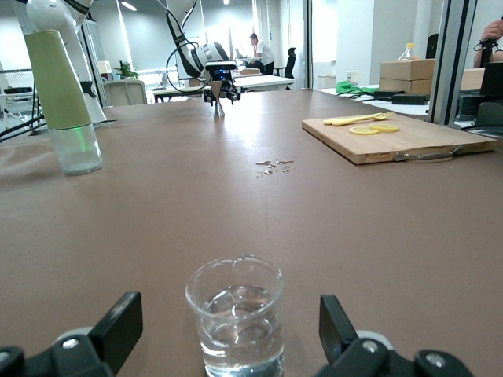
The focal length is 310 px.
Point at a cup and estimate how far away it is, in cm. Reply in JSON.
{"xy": [233, 294], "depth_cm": 21.9}
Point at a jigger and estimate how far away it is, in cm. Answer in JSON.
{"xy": [215, 86], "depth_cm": 103.3}
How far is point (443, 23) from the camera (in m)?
0.607
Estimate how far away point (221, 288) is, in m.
0.226
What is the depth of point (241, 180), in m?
0.454
